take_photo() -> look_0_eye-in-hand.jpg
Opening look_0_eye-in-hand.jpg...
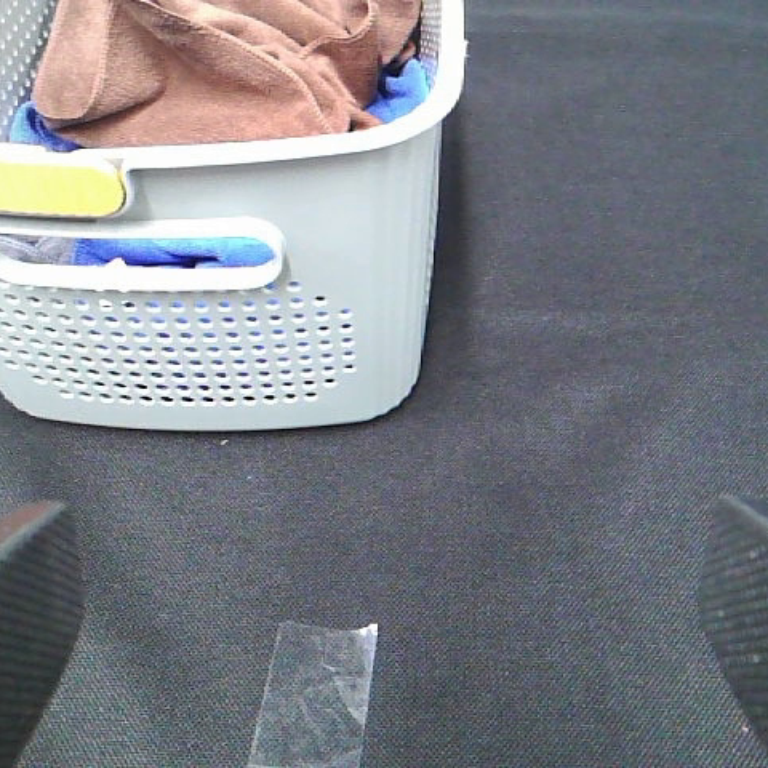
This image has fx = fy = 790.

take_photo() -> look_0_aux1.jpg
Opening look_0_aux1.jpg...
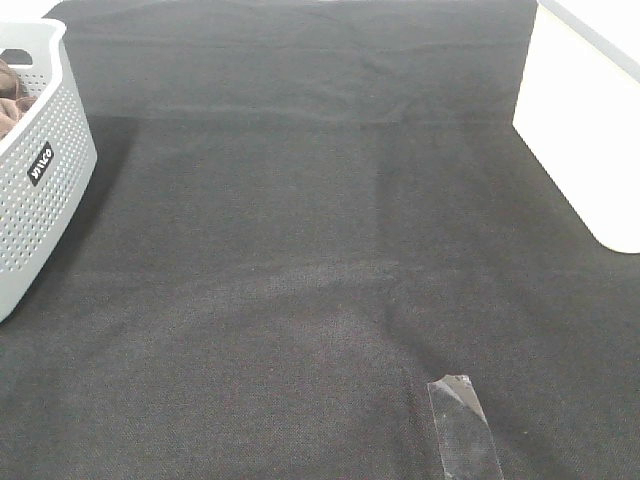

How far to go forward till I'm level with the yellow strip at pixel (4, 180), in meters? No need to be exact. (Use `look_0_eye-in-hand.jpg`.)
0.18
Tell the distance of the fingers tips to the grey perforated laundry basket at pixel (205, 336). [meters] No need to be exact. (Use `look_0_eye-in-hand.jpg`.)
0.25
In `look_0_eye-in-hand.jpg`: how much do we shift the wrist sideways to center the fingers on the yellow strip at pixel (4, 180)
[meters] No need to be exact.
left by 0.13
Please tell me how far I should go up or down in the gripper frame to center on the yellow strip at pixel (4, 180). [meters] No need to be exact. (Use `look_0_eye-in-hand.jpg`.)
up by 0.03
